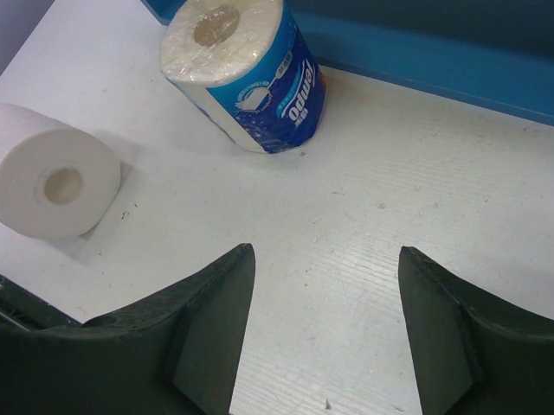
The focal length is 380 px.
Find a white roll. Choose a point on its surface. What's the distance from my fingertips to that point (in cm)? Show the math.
Where the fingertips would meet: pixel (325, 253), depth ≈ 14.9 cm
White roll: pixel (43, 169), depth ≈ 32.9 cm
Forward = object depth − fingertip depth = 32.9 − 14.9 = 18.0 cm
Right of the fingertips ≈ -25.4 cm
Down from the fingertips ≈ -5.2 cm
Straight-line distance = √(forward² + right² + down²) = √(18.0² + (-25.4)² + (-5.2)²) = 31.6 cm
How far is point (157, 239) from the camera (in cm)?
36.5
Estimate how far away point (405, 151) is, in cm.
32.4
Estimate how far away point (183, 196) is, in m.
0.375
